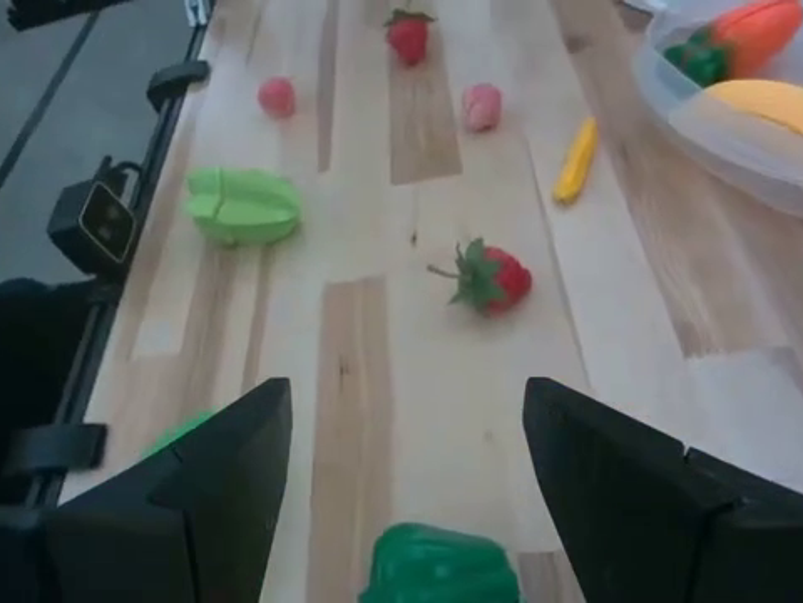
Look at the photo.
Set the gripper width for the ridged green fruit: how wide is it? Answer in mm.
46 millimetres
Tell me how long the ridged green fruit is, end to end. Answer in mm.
72 millimetres
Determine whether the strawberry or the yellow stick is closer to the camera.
the strawberry
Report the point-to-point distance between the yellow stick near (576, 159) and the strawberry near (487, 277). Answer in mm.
112 millimetres
